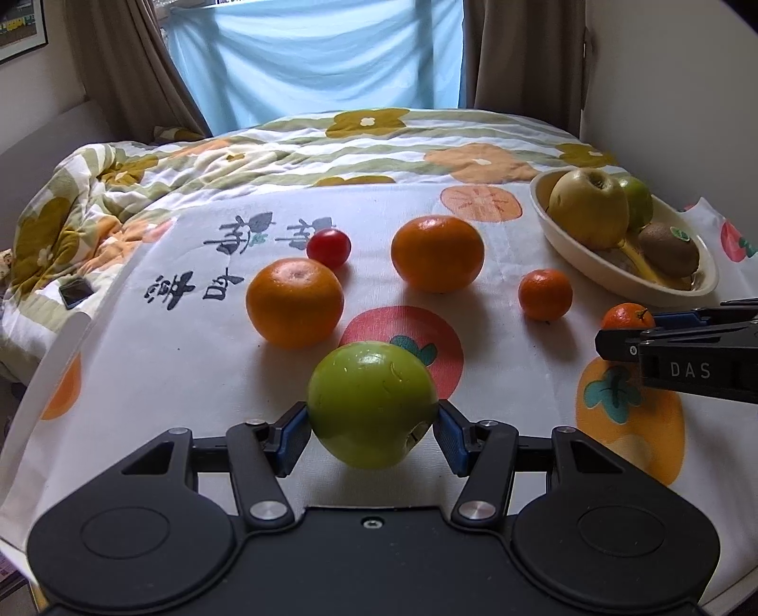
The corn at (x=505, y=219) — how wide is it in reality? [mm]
No corn visible
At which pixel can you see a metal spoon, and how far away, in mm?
No metal spoon in view
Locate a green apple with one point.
(x=372, y=403)
